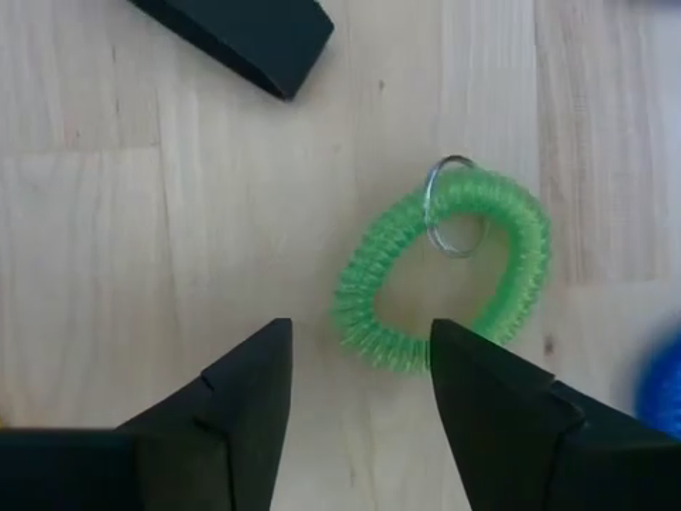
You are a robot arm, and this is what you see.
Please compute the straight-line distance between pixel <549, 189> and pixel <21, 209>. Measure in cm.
Around 13.2 centimeters.
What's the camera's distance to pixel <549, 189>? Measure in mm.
It's about 121 millimeters away.
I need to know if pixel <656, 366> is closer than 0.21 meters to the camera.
yep
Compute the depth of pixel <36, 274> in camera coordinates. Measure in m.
0.108 meters from the camera.
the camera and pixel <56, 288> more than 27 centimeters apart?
nope
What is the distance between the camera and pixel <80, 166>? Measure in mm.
108 millimeters from the camera.
